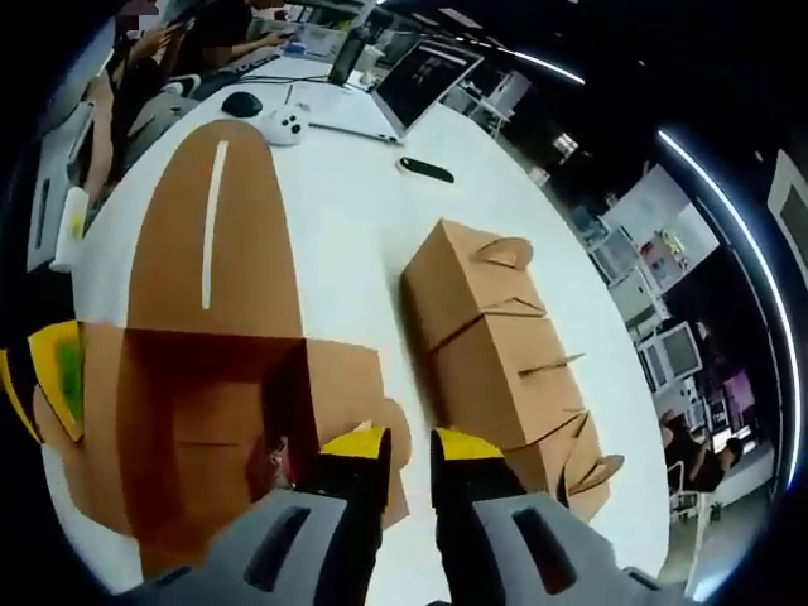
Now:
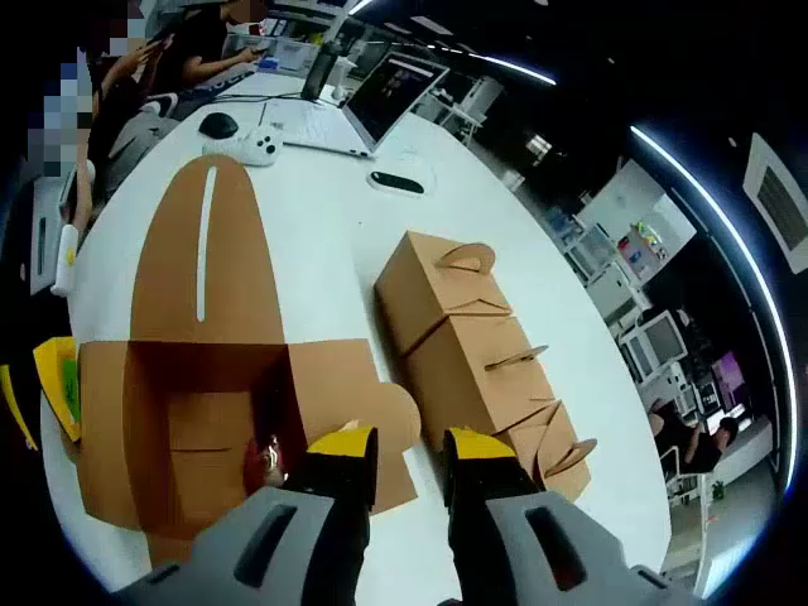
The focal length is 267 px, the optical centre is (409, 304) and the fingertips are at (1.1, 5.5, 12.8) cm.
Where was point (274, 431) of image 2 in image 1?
[284, 432]
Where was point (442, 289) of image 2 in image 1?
[478, 285]
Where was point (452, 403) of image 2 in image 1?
[481, 408]
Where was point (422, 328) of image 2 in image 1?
[453, 325]
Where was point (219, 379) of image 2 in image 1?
[228, 372]
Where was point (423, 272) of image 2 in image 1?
[459, 265]
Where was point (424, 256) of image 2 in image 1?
[460, 248]
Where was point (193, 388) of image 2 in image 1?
[200, 381]
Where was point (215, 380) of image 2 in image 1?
[223, 374]
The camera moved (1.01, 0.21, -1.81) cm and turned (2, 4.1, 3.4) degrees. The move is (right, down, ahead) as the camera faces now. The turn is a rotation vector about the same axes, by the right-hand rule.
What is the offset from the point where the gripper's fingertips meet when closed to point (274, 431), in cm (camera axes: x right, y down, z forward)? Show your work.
Same point in image 1: (284, 432)
Lens distortion: large, but it has little effect on this depth
With the camera's turn undone = (284, 432) rotated by (-2, -4.1, -3.4) degrees = (266, 457)
Shift in y = 457 − 431 = 26 px
Pixels from centre = 457 − 304 = 153 px
Depth = (focal length × move down − pixels from centre × move ahead) / shift = (267 × 0.21 − 153 × (-1.81)) / 26 = (56.07 − (-276.93)) / 26 = 333 / 26 = 12.8 cm
Right of the camera ≈ -7.9 cm
Down from the camera ≈ 7.4 cm
From the fingertips = (right, down, depth) − fingertips = (-7.9, 7.4, 12.8) − (1.1, 5.5, 12.8) = (-9.0, 1.9, 0.0) cm
Would the fingertips close on that exact spot? no
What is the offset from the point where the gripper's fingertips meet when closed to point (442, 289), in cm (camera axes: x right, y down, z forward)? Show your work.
Same point in image 1: (478, 285)
Lens distortion: too large to triangulate
Depth by eye ≈ 21.7 cm
Right of the camera = (x − centre x) × depth / focal length = (442 − 409) × 21.7 / 267 = 2.7 cm
Down from the camera = (y − centre y) × depth / focal length = (289 − 304) × 21.7 / 267 = -1.2 cm
From the fingertips = (right, down, depth) − fingertips = (2.7, -1.2, 21.7) − (1.1, 5.5, 12.8) = (1.6, -6.7, 8.9) cm
Would the fingertips close on that exact spot? no
